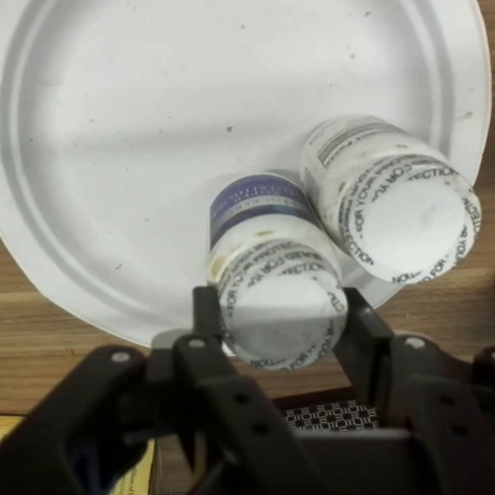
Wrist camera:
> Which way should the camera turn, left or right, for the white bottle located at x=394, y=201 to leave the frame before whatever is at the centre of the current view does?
left
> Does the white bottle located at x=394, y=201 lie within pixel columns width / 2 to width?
yes
